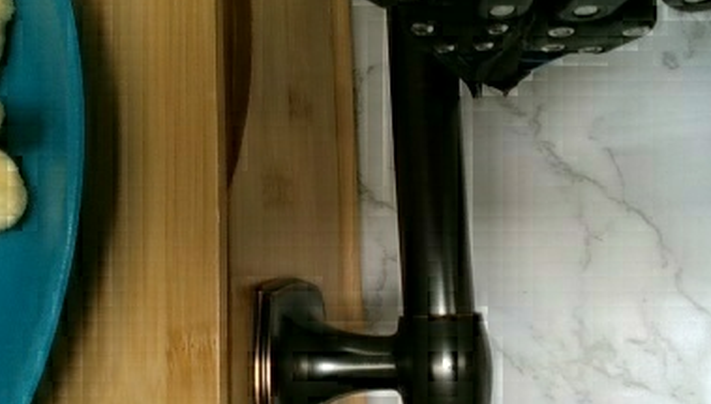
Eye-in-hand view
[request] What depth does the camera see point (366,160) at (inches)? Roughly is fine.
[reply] ~11 inches
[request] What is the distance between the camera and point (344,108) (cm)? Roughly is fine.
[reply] ~25 centimeters
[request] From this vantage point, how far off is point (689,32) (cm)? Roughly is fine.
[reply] ~24 centimeters
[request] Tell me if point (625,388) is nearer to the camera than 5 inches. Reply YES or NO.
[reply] NO
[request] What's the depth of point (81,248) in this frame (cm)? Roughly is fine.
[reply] ~17 centimeters
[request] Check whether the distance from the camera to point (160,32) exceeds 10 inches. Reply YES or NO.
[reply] NO
